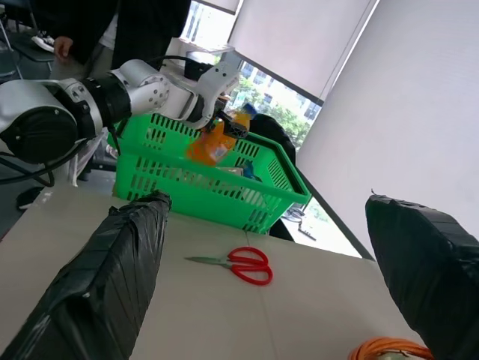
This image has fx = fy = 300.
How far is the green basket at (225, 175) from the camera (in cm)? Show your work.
True span ≈ 35.8 cm
Opposite edges: (120, 148), (309, 197)
Apparent span = √((309 − 120)² + (197 − 148)²) = 195 px
Distance from the camera = focal length × true span ÷ apparent span = 300 × 35.8 ÷ 195 = 55.1 cm
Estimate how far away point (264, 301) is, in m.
0.474
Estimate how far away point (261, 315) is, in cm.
44.6
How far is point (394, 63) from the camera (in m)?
1.009
